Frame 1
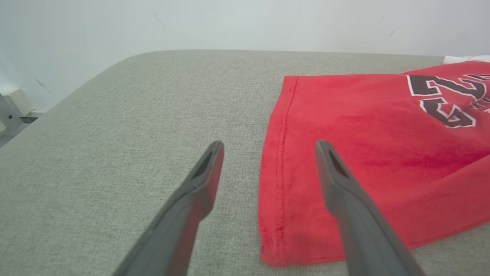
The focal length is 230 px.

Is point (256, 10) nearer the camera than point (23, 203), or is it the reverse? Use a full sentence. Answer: Of point (256, 10) and point (23, 203), the shallower in depth is point (23, 203).
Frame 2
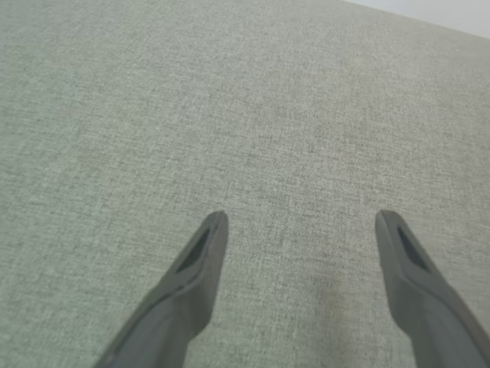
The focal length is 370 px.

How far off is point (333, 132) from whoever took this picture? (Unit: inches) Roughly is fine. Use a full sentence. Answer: The distance from the camera to point (333, 132) is 8 in.
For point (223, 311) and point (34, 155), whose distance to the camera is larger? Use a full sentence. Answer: Comparing how far point (223, 311) and point (34, 155) are from the camera, the farther is point (34, 155).
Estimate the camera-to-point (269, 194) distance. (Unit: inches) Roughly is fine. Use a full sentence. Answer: The estimated depth of point (269, 194) from the camera is 7 in.
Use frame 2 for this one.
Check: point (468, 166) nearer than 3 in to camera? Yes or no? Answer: no
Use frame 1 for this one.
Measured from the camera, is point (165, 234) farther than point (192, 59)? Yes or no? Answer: no
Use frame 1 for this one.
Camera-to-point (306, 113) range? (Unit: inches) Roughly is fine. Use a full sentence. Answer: Point (306, 113) is at a depth of 9 in.
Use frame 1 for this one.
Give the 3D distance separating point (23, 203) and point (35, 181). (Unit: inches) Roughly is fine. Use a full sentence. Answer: Taking depth into account, point (23, 203) and point (35, 181) are 1 in apart.
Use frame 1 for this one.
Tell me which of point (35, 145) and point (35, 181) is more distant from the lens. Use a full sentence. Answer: Of point (35, 145) and point (35, 181), the one farther from the camera is point (35, 145).
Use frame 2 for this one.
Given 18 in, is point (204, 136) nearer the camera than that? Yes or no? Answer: yes
